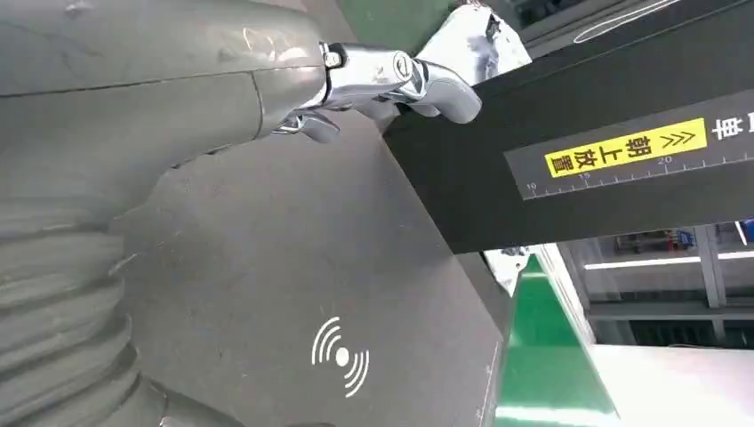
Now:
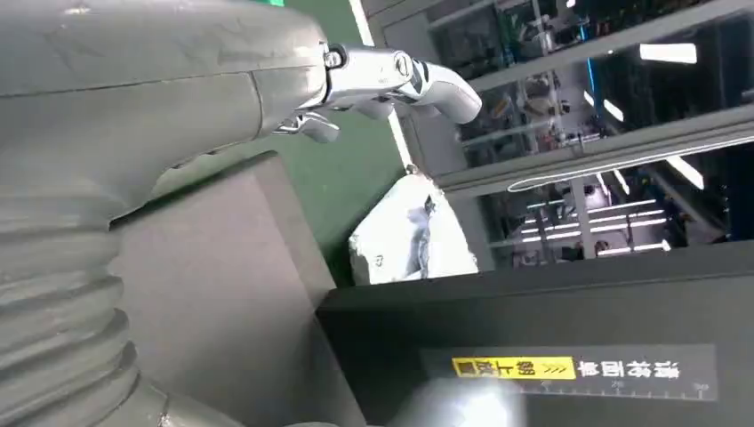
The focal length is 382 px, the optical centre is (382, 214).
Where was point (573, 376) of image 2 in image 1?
[704, 143]
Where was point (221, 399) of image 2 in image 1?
[303, 212]
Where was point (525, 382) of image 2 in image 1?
[637, 166]
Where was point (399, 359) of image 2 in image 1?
[482, 172]
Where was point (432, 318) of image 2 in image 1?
[518, 111]
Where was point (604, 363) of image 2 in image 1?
[750, 115]
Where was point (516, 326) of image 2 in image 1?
[626, 92]
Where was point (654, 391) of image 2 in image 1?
out of view
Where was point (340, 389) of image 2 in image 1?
[421, 218]
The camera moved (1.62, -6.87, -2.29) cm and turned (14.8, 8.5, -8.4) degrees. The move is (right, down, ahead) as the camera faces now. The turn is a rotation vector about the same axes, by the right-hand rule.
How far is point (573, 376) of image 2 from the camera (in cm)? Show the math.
Match in image 1: (704, 143)
Lens distortion: small
Corrected for the turn = (704, 143) rotated by (-14.8, -8.5, 8.4) degrees = (617, 284)
Shift in y = 284 - 376 = -92 px
Pixels from centre = 284 - 214 = 70 px
Depth = (focal length * move down - pixels from centre * move ahead) / shift = (382 * (-6.87) - 70 * (-2.29)) / (-92) = (-2624.34 - (-160.3)) / (-92) = -2464.04 / (-92) = 26.8 cm
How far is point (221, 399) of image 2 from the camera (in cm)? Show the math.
Match in image 1: (303, 212)
Lens distortion: small
Corrected for the turn = (303, 212) rotated by (-14.8, -8.5, 8.4) degrees = (232, 298)
Shift in y = 298 - 399 = -101 px
Pixels from centre = 298 - 214 = 84 px
Depth = (focal length * move down - pixels from centre * move ahead) / shift = (382 * (-6.87) - 84 * (-2.29)) / (-101) = (-2624.34 - (-192.36)) / (-101) = -2431.98 / (-101) = 24.1 cm
